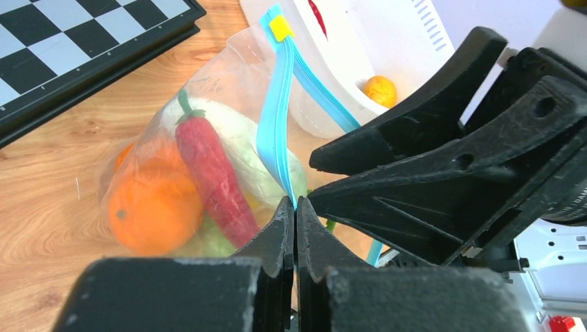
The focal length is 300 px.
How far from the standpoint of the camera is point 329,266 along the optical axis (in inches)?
2.82

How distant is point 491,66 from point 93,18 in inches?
14.78

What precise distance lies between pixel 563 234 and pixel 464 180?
369 millimetres

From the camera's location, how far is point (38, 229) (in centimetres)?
27.5

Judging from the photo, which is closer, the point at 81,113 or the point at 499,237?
the point at 499,237

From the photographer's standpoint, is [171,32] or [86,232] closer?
[86,232]

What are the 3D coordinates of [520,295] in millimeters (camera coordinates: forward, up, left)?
(652, -280, -489)

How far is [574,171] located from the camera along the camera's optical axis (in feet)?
0.371

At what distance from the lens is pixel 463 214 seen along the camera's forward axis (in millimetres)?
145

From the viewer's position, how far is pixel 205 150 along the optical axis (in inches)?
8.54

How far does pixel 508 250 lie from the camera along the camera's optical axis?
406mm

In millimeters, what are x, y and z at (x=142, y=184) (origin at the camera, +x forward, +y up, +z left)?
(234, -12, 123)

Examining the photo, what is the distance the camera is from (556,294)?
66.2 cm

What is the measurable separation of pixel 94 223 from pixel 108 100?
0.455ft

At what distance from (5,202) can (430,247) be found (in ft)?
1.164

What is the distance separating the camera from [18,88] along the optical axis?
0.267 metres

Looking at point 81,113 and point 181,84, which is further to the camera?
point 181,84

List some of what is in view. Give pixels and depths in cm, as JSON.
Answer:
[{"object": "teal-blue zipper", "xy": [275, 117], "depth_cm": 14.4}]
